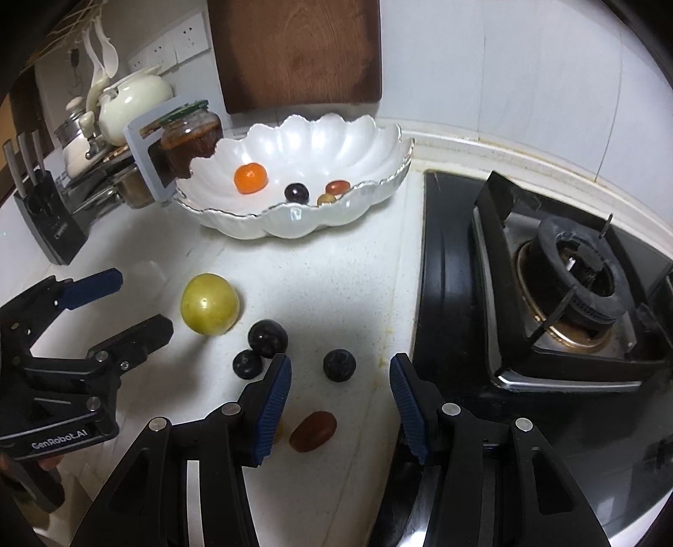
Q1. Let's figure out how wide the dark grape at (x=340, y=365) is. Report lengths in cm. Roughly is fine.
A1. Approximately 2 cm.

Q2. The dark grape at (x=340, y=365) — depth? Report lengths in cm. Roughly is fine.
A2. Approximately 16 cm.

